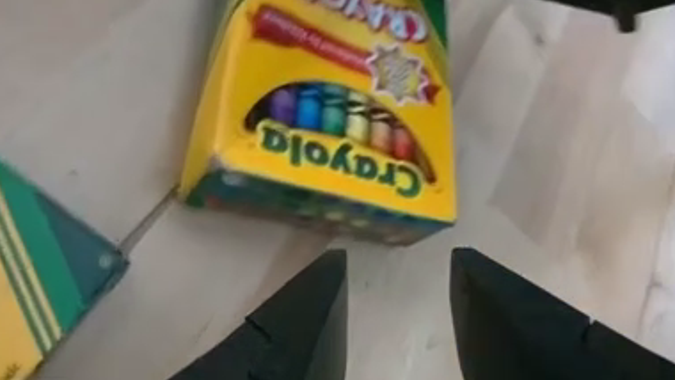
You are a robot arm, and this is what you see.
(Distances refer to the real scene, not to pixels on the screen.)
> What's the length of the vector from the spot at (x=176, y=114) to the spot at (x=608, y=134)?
roughly 19.9 cm
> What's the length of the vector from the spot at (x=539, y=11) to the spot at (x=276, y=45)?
roughly 16.5 cm
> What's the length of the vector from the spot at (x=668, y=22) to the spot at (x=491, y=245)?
roughly 22.1 cm
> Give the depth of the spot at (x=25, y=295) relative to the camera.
About 12.0 cm from the camera.
